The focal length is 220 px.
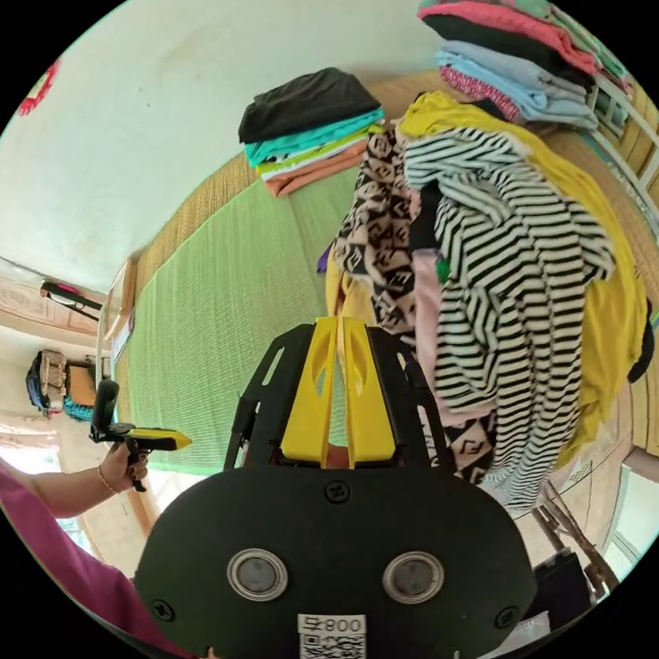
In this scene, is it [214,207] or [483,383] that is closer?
[483,383]

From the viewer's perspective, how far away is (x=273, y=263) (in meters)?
0.412

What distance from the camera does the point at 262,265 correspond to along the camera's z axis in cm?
42.6

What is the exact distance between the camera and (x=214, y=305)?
0.476 metres

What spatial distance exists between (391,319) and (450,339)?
6.8 cm

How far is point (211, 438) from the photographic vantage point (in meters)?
0.412

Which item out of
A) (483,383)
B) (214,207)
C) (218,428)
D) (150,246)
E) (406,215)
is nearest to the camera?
(483,383)

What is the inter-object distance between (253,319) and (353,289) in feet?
0.728

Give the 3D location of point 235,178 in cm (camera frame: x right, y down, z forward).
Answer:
(-30.8, -48.5, 55.8)

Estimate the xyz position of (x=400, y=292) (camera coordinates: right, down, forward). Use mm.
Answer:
(71, -37, 208)

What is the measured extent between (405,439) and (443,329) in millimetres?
150

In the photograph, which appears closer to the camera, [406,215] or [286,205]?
[406,215]

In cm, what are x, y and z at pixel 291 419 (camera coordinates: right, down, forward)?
(-1.3, 3.0, 6.9)

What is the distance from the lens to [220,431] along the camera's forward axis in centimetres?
40.2

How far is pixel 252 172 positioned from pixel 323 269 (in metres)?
0.466

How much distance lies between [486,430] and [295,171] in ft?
1.789

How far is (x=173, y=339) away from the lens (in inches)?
21.17

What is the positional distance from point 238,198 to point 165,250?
0.422m

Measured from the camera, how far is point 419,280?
0.195 m

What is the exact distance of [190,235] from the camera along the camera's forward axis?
60.1 centimetres

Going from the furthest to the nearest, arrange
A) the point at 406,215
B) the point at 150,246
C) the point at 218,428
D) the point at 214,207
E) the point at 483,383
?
the point at 150,246 > the point at 214,207 > the point at 218,428 > the point at 406,215 > the point at 483,383

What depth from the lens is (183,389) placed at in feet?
1.591
